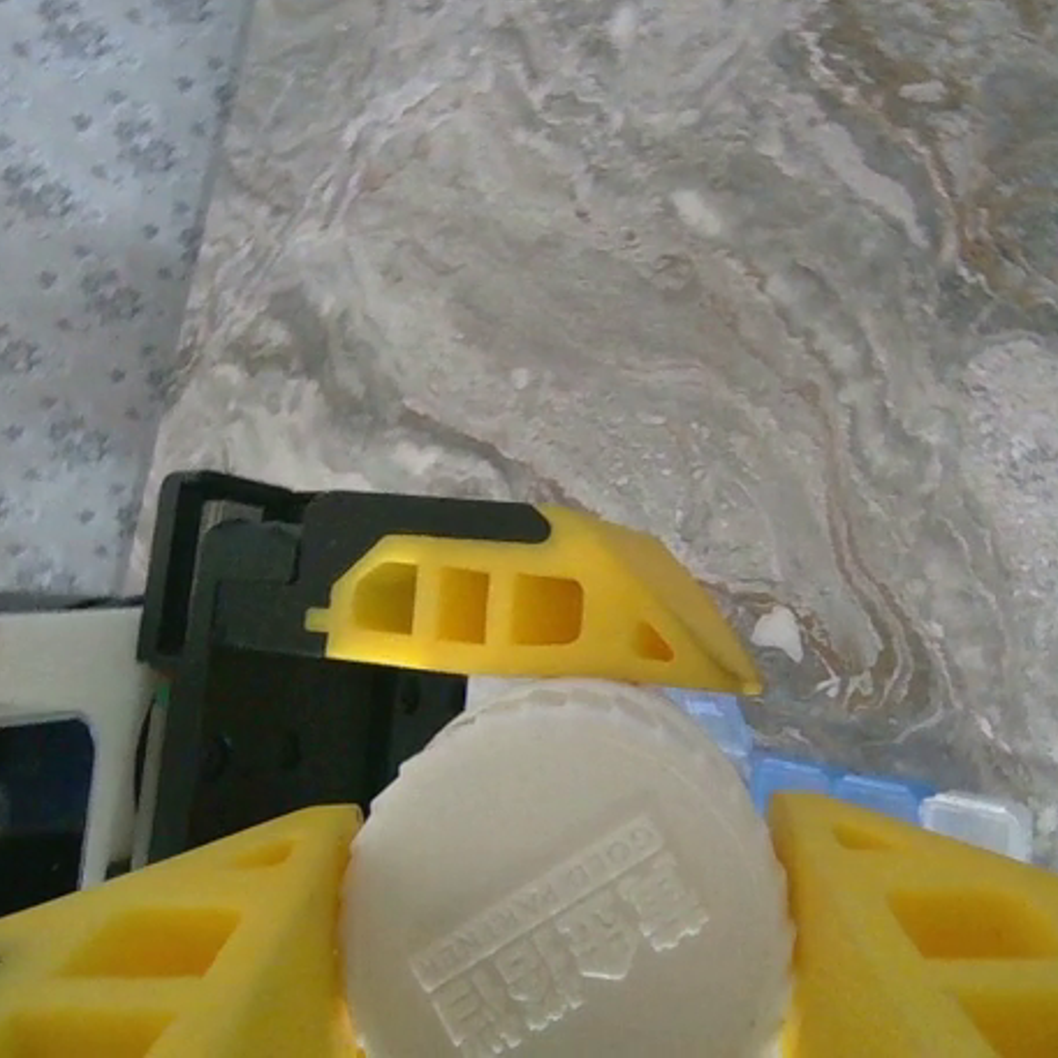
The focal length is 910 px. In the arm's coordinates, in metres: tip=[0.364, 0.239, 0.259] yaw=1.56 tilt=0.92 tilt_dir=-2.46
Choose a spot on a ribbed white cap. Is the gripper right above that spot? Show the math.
Ribbed white cap: pixel (556, 839)
Going straight down, the gripper lands at: (564, 845)
Offset right in the image ~ 0.008 m
Offset up in the image ~ 0.003 m
Image right, in the arm's axes = (cos(yaw), sin(yaw)) = (cos(1.56), sin(1.56)) = (0.011, 1.000)
Image up, in the arm's axes = (-sin(yaw), cos(yaw)) = (-1.000, 0.011)
Move = offset right * image right + offset up * image up = 0.008 * (0.011, 1.000) + 0.003 * (-1.000, 0.011) = (-0.003, 0.008) m
Goal = tip + move = (0.364, 0.239) + (-0.003, 0.008) = (0.361, 0.247) m
Distance to move = sqrt((-0.003)**2 + 0.008**2) = 0.009 m
Lined up (within 0.02 m)? 0.009 < 0.02, so yes
